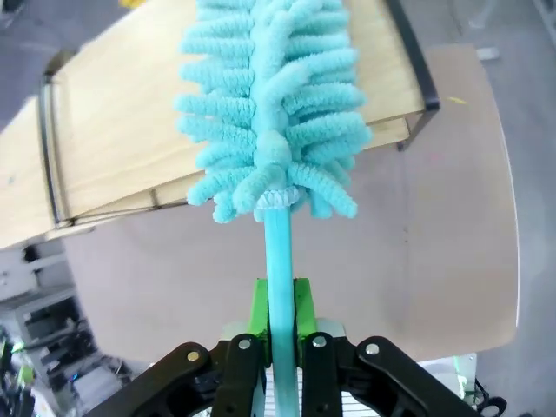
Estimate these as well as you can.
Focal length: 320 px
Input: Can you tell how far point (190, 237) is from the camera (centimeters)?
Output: approx. 67.7 cm
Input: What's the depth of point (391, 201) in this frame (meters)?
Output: approx. 0.542 m
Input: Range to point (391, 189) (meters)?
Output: approx. 0.540 m
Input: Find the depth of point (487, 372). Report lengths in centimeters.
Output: approx. 131.1 cm
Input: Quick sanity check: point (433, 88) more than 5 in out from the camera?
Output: yes
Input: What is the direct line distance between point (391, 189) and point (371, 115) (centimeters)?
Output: approx. 35.7 cm
